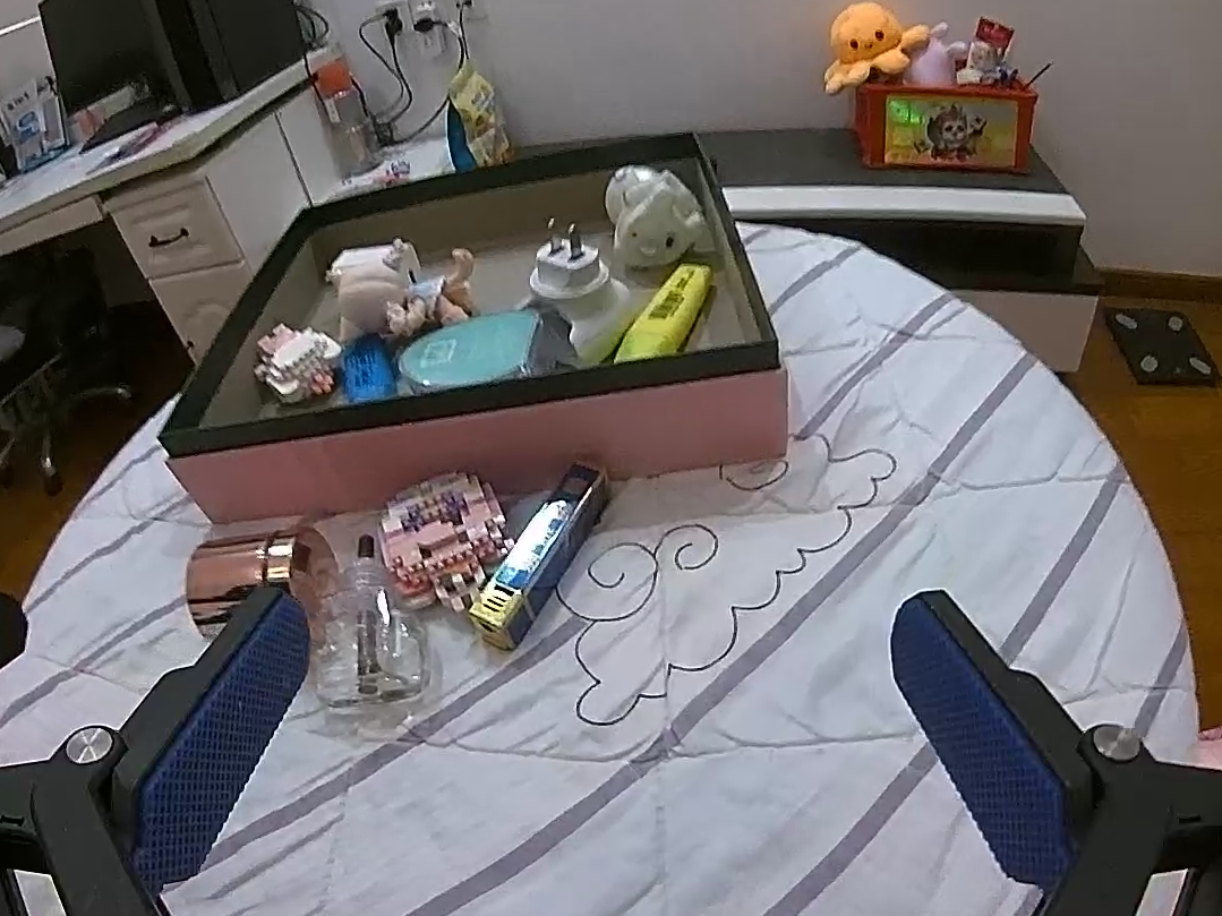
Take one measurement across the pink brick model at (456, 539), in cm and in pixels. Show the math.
Real size ≈ 5.0 cm
Opposite edges: (389, 569), (505, 519)
Size in the image = sqrt((505 - 389)^2 + (569 - 519)^2) = 126 px
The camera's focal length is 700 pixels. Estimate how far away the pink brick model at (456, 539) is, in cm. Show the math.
Distance from the camera = focal length * real size / size in the image = 700 * 5.0 / 126 = 27.8 cm
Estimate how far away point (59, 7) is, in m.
1.182
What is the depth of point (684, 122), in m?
1.386
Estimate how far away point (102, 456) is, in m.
1.593
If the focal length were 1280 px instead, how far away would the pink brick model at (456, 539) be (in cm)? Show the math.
Distance from the camera = focal length * real size / size in the image = 1280 * 5.0 / 126 = 50.8 cm
